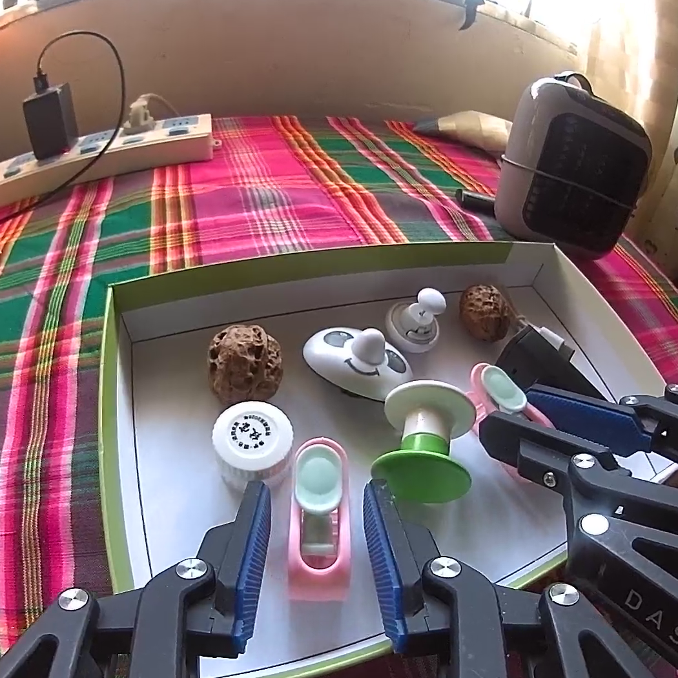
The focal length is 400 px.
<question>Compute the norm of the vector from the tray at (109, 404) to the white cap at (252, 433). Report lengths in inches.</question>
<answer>1.9</answer>
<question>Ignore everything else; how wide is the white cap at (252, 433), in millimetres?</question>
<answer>26</answer>
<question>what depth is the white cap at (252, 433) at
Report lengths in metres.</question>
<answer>0.127</answer>
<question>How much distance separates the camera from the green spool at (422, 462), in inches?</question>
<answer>4.5</answer>
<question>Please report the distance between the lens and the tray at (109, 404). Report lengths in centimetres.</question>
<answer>11.7</answer>
